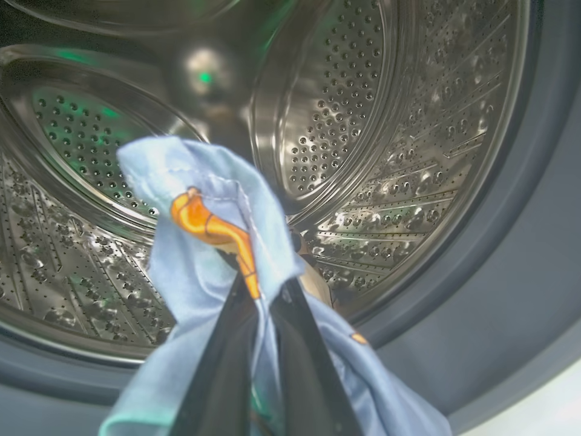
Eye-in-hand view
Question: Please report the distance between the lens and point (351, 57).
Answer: 364 millimeters

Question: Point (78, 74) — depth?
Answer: 302 millimeters

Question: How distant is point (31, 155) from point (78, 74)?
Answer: 114 millimeters

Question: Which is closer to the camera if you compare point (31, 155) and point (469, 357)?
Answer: Point (469, 357)

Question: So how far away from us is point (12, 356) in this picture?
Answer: 152 millimeters

